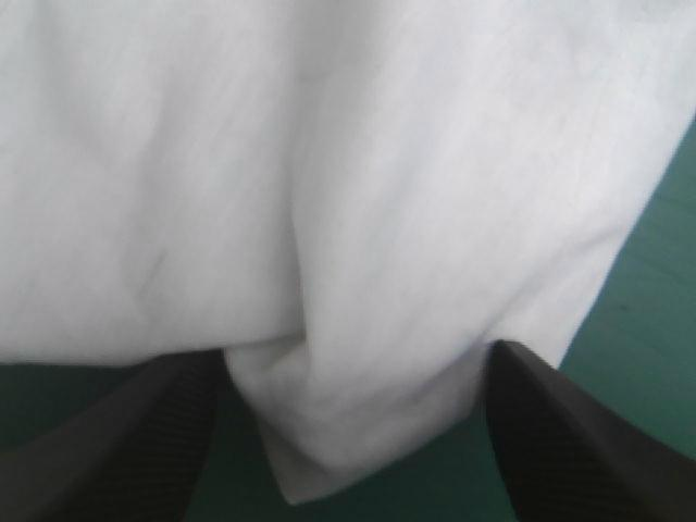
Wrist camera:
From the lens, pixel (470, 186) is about 107mm away.
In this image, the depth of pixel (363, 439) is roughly 114mm.
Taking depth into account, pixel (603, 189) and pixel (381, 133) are 49mm apart.
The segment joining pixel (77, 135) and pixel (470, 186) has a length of 79mm.
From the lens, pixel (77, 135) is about 108mm away.
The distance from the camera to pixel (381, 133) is 100mm.
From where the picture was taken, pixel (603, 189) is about 112mm away.
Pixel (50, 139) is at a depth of 108mm.
